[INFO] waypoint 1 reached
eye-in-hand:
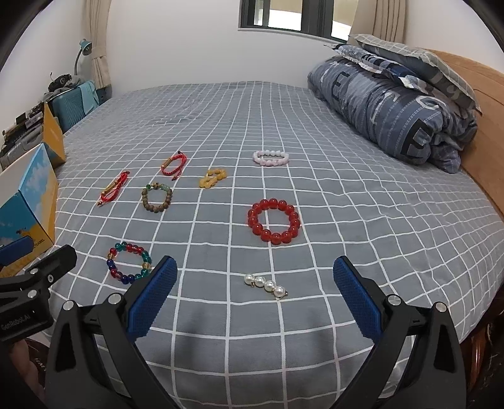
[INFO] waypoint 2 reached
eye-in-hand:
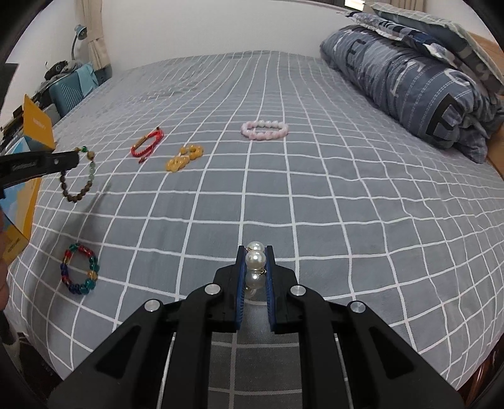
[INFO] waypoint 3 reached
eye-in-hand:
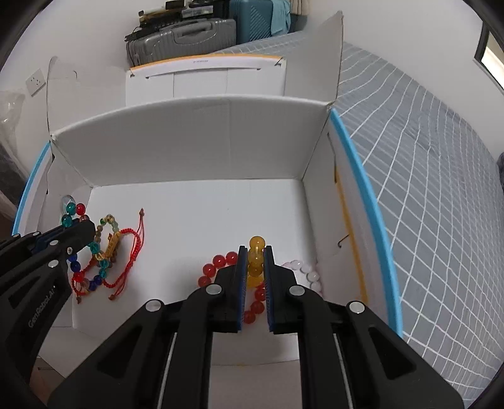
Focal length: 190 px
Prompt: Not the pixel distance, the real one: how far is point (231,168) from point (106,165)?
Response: 17.0 centimeters.

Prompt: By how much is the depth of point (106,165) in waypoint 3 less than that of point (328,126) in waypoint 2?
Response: 13.4 centimeters.

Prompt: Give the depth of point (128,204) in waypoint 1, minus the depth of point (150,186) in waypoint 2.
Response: 5.1 centimeters.

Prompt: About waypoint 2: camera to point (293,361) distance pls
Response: 9.9 centimeters.

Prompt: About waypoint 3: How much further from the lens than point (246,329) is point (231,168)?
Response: 6.3 centimeters.

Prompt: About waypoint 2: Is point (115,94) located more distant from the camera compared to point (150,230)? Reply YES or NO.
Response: YES.

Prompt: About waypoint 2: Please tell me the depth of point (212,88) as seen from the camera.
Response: 53.8 centimeters.

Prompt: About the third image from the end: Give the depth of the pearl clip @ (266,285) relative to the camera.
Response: 18.6 centimeters.

